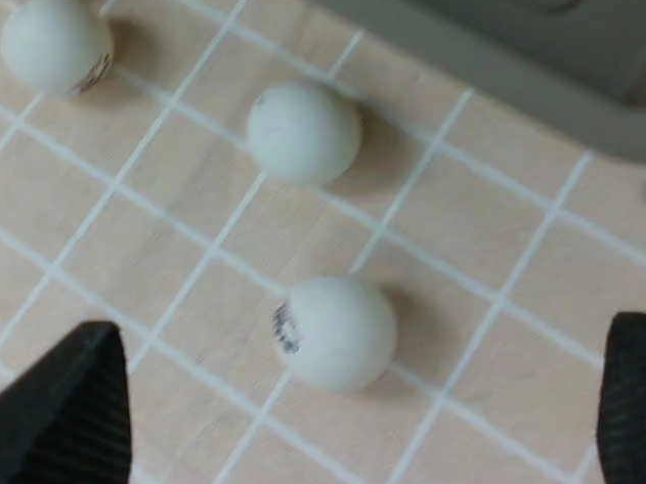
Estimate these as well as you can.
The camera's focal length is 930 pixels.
Before I do anything, I need to know how wide the white printed table tennis ball at (x=335, y=319) is. No need to be exact. Spell it out.
Four centimetres.
what is distance of the white printed table tennis ball at (x=335, y=319) to the camera
No need to be exact. Spell it out.
Twenty-nine centimetres.
